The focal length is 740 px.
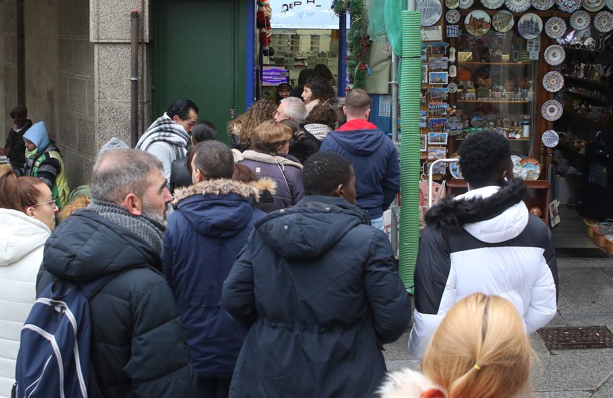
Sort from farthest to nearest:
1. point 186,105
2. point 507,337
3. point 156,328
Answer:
point 186,105 → point 156,328 → point 507,337

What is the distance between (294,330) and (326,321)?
144 millimetres

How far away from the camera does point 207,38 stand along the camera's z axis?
8.14m

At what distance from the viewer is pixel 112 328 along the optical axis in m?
2.51

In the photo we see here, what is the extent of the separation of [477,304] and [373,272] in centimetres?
98

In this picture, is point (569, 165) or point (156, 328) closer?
point (156, 328)

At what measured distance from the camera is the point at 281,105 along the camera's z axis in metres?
6.45

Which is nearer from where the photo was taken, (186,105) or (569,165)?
(186,105)

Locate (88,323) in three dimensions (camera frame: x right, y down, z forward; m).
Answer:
(-0.73, 0.42, 2.49)

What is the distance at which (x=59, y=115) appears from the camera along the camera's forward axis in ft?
30.0

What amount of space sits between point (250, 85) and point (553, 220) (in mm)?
3681

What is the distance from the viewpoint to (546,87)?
303 inches

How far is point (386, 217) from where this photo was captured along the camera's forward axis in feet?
22.4

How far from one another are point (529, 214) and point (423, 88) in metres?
4.37

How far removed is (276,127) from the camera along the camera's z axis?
5020 millimetres

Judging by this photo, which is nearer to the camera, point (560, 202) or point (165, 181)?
point (165, 181)

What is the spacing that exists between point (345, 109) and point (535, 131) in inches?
109

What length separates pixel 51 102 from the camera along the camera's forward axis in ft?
31.0

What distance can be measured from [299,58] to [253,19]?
38.9 inches

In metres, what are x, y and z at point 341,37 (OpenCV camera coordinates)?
(0.40, -1.87, 8.52)

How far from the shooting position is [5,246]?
3.04 m

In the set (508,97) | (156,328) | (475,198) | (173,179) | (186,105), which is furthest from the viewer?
(508,97)

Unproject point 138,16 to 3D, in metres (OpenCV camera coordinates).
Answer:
(-1.74, -1.89, 7.63)
